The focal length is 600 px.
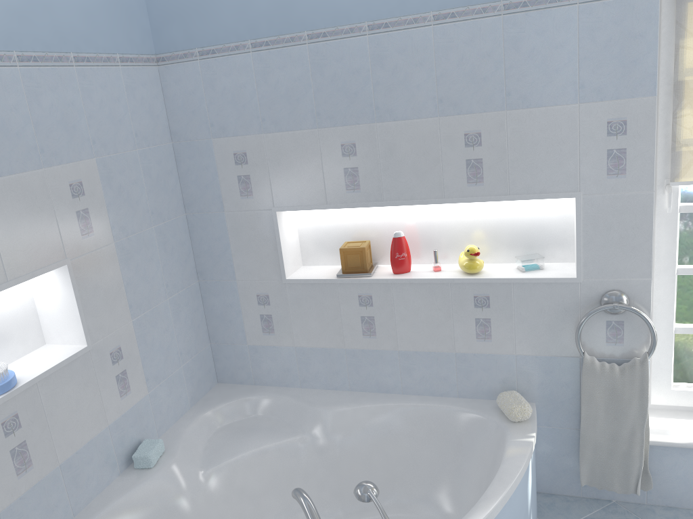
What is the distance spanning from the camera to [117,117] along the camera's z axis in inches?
94.4

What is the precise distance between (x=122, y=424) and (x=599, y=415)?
191 cm

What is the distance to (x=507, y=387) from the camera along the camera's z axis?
256 cm

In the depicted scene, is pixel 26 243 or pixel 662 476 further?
pixel 662 476

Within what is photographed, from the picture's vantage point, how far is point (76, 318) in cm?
220

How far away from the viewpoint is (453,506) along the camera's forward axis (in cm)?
252

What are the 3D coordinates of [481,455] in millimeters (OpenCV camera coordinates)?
(558, 813, 2481)

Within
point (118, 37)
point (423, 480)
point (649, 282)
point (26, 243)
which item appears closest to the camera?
point (26, 243)

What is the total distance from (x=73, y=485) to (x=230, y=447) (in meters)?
0.68

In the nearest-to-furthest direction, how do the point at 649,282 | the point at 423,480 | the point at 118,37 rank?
1. the point at 649,282
2. the point at 118,37
3. the point at 423,480

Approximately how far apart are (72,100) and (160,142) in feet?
1.68

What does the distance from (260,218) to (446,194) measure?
2.78ft

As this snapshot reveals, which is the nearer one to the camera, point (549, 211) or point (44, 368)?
point (44, 368)

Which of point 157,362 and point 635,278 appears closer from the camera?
point 635,278

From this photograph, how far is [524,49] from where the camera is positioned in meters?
2.16

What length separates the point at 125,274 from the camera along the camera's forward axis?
2.43 meters

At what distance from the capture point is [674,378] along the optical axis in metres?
2.53

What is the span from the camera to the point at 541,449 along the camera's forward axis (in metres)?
2.60

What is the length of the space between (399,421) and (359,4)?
1739 millimetres

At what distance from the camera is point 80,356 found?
219 centimetres

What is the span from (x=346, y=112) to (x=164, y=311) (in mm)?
1181

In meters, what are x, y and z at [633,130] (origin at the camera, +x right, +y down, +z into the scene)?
(1.01, -0.46, 2.12)

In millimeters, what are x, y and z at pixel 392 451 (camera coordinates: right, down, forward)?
(204, 845, 2642)
